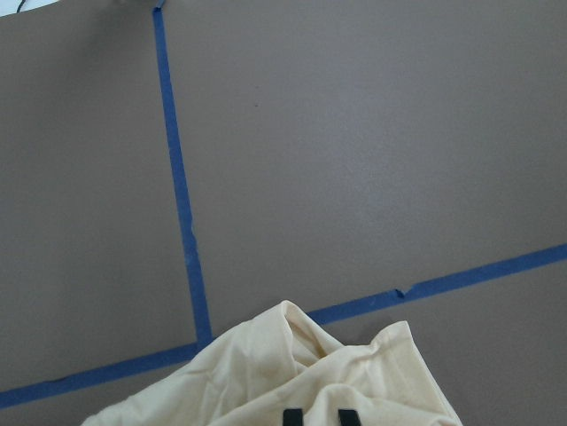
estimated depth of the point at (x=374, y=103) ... 13.4 in
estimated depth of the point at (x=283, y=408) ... 8.8 in
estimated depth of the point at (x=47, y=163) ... 13.5 in
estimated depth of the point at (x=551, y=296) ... 10.0 in
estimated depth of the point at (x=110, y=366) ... 10.2 in
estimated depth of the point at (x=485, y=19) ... 14.8 in
